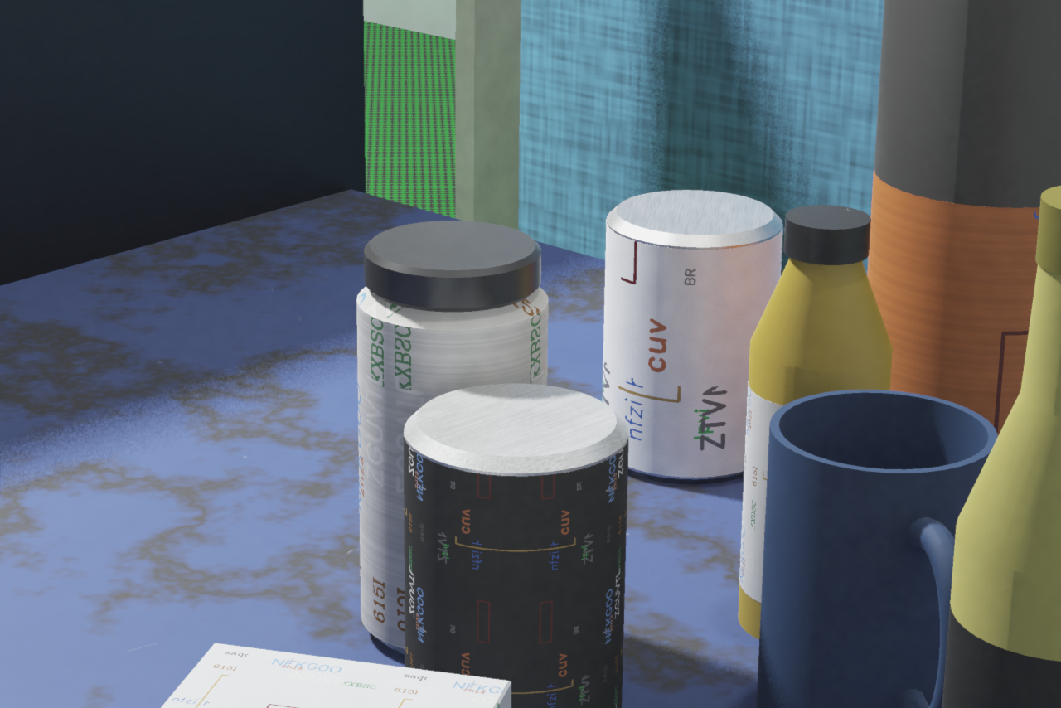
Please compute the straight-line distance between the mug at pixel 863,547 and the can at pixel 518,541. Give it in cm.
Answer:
They're about 11.0 centimeters apart.
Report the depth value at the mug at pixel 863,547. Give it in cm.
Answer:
79.2 centimeters.
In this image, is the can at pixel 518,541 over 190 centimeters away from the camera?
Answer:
No.
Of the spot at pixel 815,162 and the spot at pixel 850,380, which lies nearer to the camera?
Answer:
the spot at pixel 850,380
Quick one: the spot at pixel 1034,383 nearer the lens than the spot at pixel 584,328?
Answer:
Yes.
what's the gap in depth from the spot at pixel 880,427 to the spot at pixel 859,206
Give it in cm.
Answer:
The spot at pixel 859,206 is farther by 57.4 centimeters.
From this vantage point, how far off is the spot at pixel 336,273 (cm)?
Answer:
The spot at pixel 336,273 sits about 131.4 centimeters away.
